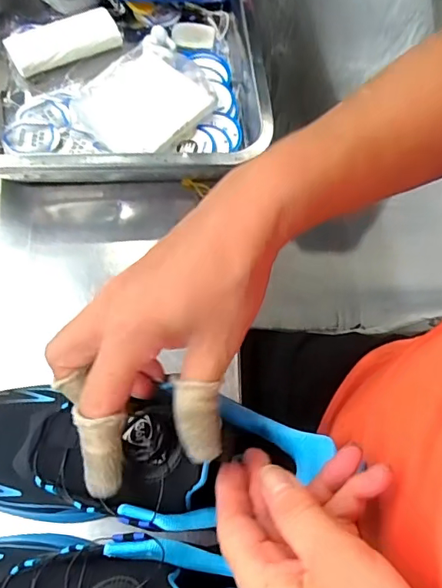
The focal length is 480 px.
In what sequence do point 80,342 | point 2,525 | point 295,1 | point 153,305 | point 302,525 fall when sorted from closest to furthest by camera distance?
point 302,525 < point 153,305 < point 80,342 < point 2,525 < point 295,1

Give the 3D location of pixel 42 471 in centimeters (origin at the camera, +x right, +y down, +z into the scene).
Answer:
(-10.3, 10.6, 27.9)

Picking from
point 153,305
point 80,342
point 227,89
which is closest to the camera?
point 153,305

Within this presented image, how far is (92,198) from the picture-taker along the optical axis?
49.9cm

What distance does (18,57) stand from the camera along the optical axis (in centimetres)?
52.9

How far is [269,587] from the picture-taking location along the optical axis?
0.555 feet

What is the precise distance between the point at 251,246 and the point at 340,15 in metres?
0.821

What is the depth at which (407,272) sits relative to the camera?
989 millimetres

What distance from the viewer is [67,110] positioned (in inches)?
20.08

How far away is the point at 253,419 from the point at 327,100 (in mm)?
812

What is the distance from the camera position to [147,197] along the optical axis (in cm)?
49.2

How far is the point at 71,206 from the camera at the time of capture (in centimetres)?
49.3

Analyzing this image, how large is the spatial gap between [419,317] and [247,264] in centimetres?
91.7

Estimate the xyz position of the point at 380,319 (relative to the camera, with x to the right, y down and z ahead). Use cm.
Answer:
(35.4, 6.5, 103.7)

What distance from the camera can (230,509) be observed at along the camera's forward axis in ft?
0.718

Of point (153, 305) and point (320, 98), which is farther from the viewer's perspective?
point (320, 98)

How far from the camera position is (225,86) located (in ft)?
1.692

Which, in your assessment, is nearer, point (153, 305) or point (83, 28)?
point (153, 305)

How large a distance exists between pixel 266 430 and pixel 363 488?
81 millimetres

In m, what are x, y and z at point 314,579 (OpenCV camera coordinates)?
(0.034, 0.106, 0.159)

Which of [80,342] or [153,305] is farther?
[80,342]

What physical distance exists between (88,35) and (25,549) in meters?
0.475

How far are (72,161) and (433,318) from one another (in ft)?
2.776
